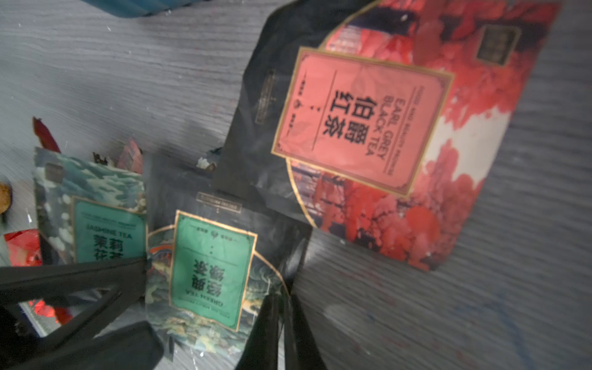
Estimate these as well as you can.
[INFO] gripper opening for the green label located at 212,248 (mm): 33
